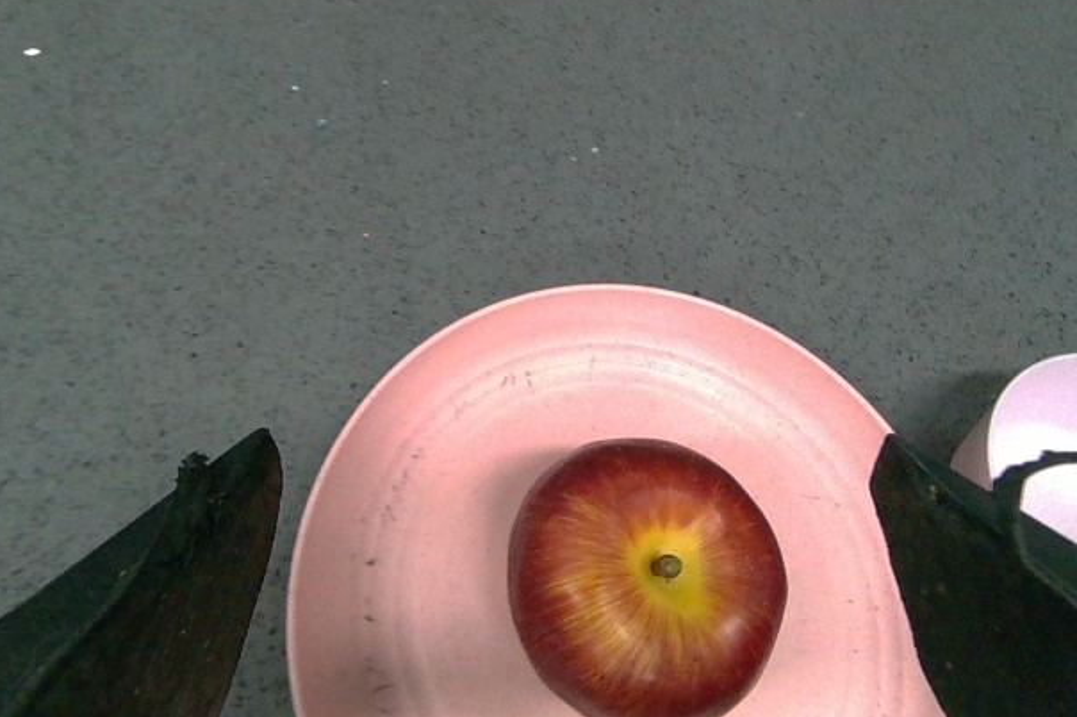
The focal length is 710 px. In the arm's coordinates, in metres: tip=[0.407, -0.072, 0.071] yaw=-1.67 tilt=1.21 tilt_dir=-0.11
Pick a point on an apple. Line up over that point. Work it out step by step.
Apple: at (646, 578)
Where the gripper would land: (507, 710)
Offset right in the image ≈ 0.031 m
Offset up in the image ≈ 0.017 m
Image right, in the arm's axes = (cos(yaw), sin(yaw)) = (cos(-1.67), sin(-1.67)) = (-0.099, -0.995)
Image up, in the arm's axes = (-sin(yaw), cos(yaw)) = (0.995, -0.099)
Move = offset right * image right + offset up * image up = 0.031 * (-0.099, -0.995) + 0.017 * (0.995, -0.099) = (0.014, -0.033) m
Goal = tip + move = (0.407, -0.072) + (0.014, -0.033) = (0.421, -0.105) m
Distance to move = sqrt(0.014^2 + (-0.033)^2) = 0.036 m
Lined up before moving (within 0.02 m)? 0.036 >= 0.02, so no
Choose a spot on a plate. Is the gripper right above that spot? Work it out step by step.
Plate: at (405, 653)
Where the gripper would land: (507, 710)
Offset right in the image ≈ -0.035 m
Offset up in the image ≈ 0.016 m
Image right, in the arm's axes = (cos(yaw), sin(yaw)) = (cos(-1.67), sin(-1.67)) = (-0.099, -0.995)
Image up, in the arm's axes = (-sin(yaw), cos(yaw)) = (0.995, -0.099)
Move = offset right * image right + offset up * image up = -0.035 * (-0.099, -0.995) + 0.016 * (0.995, -0.099) = (0.019, 0.033) m
Goal = tip + move = (0.407, -0.072) + (0.019, 0.033) = (0.426, -0.039) m
Distance to move = sqrt(0.019^2 + 0.033^2) = 0.038 m
Lined up (within 0.02 m)? 0.038 >= 0.02, so no
